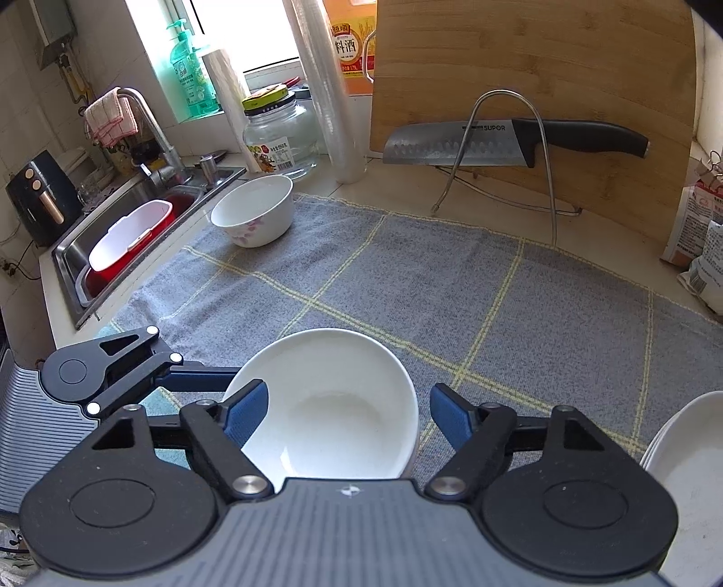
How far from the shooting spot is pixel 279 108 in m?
0.410

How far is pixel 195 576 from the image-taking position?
0.105ft

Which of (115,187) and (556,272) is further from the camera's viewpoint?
(115,187)

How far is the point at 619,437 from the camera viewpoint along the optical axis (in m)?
0.163

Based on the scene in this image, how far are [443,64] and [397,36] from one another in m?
0.069

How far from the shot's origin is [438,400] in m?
0.120

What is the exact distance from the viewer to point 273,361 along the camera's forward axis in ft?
0.541

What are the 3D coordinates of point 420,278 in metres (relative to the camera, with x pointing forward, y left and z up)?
(0.296, -0.064, 0.027)

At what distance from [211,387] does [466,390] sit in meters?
0.168

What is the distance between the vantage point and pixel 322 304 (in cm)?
30.5

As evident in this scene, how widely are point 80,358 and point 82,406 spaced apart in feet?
0.103

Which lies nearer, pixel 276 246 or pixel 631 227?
pixel 631 227

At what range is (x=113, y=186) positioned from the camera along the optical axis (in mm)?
880

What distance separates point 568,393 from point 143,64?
1.055 m

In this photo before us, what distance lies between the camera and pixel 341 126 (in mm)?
386

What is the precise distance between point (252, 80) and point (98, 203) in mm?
633

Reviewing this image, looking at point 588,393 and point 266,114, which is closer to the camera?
point 588,393

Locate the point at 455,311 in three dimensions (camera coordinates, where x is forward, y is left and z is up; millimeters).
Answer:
(266, -87, -3)

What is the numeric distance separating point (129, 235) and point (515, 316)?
716 mm

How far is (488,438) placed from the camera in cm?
7.3

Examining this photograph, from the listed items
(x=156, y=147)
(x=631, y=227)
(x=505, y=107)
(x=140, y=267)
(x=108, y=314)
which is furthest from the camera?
(x=156, y=147)

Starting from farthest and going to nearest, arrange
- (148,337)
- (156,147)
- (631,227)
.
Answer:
(156,147)
(631,227)
(148,337)

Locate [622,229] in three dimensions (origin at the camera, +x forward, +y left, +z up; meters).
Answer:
(0.275, -0.303, 0.088)
